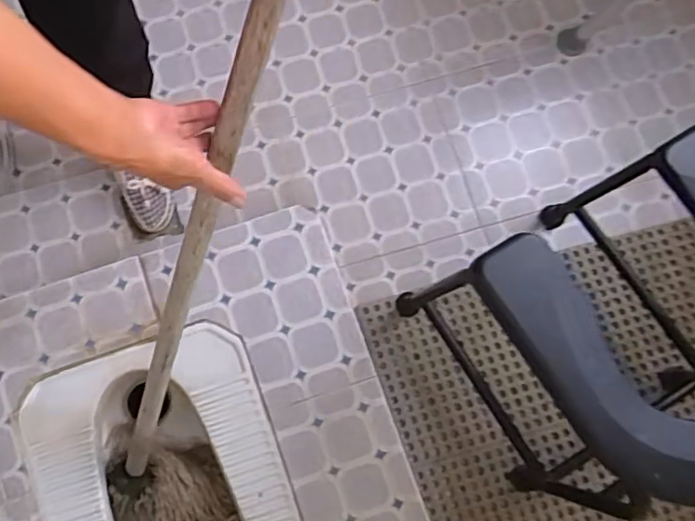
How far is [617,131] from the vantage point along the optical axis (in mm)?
1330

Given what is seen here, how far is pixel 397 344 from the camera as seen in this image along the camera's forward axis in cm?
112.5

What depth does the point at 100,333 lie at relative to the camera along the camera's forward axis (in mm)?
914

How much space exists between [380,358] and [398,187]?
0.320 m

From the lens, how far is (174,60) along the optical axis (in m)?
1.143

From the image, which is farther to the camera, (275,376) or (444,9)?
(444,9)

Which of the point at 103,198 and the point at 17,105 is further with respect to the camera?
the point at 103,198

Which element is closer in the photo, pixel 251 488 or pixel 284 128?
pixel 251 488

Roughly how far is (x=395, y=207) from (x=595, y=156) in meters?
0.391

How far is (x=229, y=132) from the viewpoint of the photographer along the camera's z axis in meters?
0.589

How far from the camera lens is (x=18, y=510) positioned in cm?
85.4

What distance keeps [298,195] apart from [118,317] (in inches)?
15.76

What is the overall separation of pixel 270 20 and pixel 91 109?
7.18 inches

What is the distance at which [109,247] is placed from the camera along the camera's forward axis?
1050 mm

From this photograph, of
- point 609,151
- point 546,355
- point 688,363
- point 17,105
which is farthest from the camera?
point 609,151

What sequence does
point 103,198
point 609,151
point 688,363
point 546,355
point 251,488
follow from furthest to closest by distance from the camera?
point 609,151
point 688,363
point 103,198
point 251,488
point 546,355

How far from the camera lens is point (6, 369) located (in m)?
0.882

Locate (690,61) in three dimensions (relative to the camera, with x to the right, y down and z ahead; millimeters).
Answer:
(662, -396, 1401)

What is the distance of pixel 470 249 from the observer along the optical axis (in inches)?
46.98

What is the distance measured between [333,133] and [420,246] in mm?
266

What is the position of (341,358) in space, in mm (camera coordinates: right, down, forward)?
(-16, 156, 994)

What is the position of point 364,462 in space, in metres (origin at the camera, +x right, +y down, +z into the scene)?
(0.018, 0.315, 0.979)
